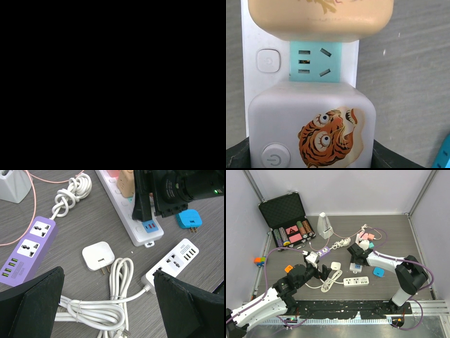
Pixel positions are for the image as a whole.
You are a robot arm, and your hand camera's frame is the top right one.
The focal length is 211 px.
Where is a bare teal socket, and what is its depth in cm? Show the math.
Pixel: (315, 59)
Opposite edges: (290, 61), (340, 62)
Size in the image = √((340 - 290)² + (62 - 61)²) = 50 px
Physical size ≈ 3.2 cm
Distance = focal length × physical size / size in the image = 211 × 3.2 / 50 = 13.5 cm
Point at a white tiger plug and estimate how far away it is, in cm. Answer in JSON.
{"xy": [310, 139], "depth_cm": 9.2}
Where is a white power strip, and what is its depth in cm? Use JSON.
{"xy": [250, 77], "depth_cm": 14.0}
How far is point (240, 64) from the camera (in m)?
0.166
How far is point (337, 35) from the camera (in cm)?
9.5
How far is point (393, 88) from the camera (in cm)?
16.9
